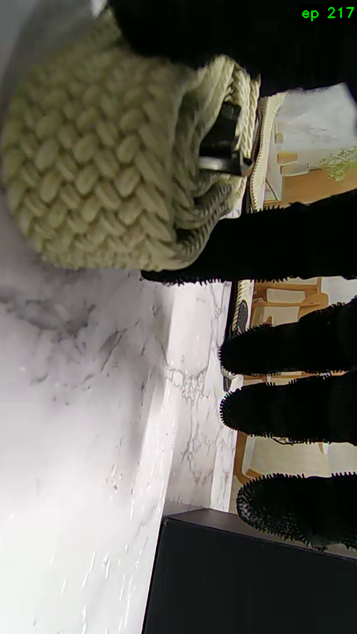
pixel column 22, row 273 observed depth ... 0.078 m.
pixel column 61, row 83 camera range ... 0.062 m.
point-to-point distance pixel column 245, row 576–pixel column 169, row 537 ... 0.040 m.
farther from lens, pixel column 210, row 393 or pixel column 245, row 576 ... Pixel column 210, row 393.
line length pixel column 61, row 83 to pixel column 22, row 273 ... 0.037 m.
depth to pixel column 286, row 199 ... 0.997 m.
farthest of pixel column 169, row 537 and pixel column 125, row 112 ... Pixel column 169, row 537.
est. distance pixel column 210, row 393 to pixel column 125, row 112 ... 0.248 m.
